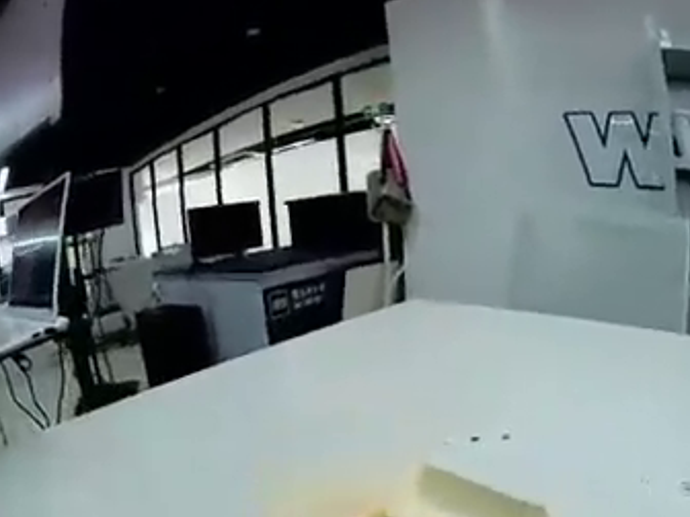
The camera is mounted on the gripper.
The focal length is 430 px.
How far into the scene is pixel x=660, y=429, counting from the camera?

36.7 cm

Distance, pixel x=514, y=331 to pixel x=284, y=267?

158.9 cm

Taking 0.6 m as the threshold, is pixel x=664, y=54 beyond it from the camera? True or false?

true

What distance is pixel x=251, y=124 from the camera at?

428.7 cm

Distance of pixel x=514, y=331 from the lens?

78.6 cm

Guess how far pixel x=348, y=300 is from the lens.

247.2 cm

